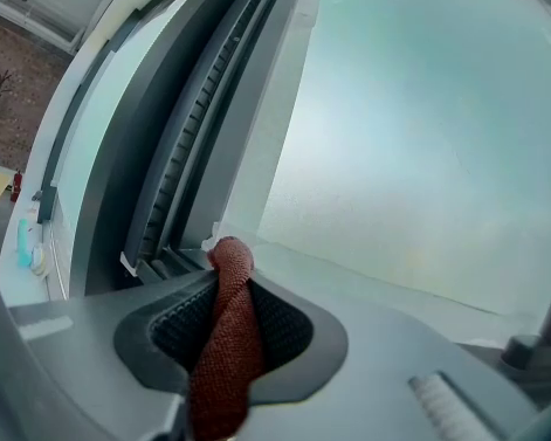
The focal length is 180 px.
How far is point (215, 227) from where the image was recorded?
196mm

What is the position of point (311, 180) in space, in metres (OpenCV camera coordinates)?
(0.036, -0.038, 0.173)

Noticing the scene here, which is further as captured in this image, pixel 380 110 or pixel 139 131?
pixel 380 110

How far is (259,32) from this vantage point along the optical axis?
0.462 ft

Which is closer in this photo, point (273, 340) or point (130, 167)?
point (273, 340)

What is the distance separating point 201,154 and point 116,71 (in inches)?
55.35

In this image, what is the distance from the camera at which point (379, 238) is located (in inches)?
5.98

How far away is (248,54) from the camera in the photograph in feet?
0.470

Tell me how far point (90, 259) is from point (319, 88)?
30.6cm

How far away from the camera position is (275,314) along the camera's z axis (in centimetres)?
8.6

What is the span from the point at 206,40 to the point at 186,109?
104mm

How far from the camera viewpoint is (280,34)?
175mm

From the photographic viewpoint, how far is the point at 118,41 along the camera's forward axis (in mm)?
686

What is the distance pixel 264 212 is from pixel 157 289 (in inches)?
5.23

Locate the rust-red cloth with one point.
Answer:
(220,386)

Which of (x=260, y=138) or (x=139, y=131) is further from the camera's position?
(x=260, y=138)

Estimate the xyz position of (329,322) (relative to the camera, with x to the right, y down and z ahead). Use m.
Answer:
(0.023, 0.041, 0.070)

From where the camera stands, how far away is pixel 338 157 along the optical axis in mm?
165
